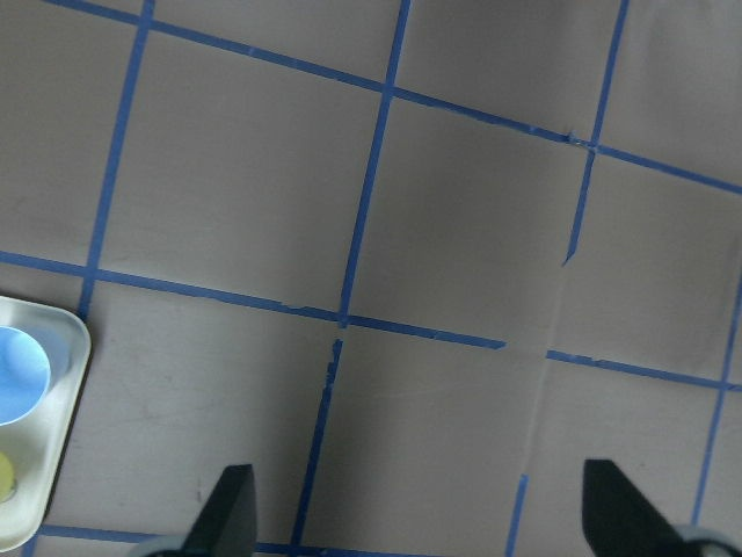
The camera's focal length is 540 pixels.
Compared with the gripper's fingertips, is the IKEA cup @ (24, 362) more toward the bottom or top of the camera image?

top

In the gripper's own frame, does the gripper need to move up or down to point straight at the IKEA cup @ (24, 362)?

down

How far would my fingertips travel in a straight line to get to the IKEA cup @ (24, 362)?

43.2cm

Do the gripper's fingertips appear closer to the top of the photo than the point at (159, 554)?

yes

